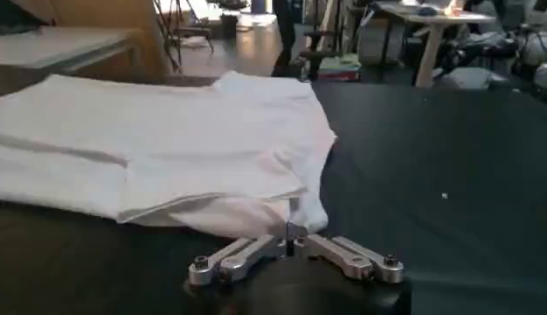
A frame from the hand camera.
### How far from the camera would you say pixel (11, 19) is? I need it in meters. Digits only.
1.386

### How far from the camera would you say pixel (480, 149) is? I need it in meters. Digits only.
0.389

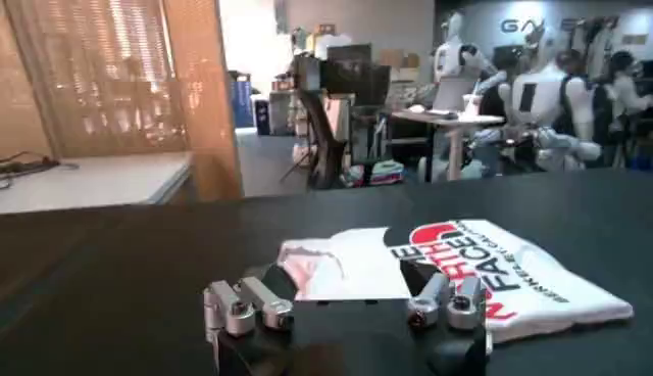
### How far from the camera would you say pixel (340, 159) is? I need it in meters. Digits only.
1.885

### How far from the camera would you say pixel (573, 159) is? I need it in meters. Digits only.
1.825

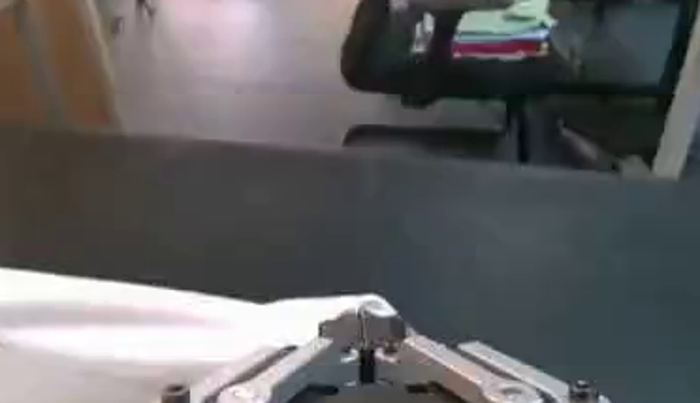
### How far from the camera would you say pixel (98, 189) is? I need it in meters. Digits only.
0.474

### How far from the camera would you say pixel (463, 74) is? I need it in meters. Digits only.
1.468

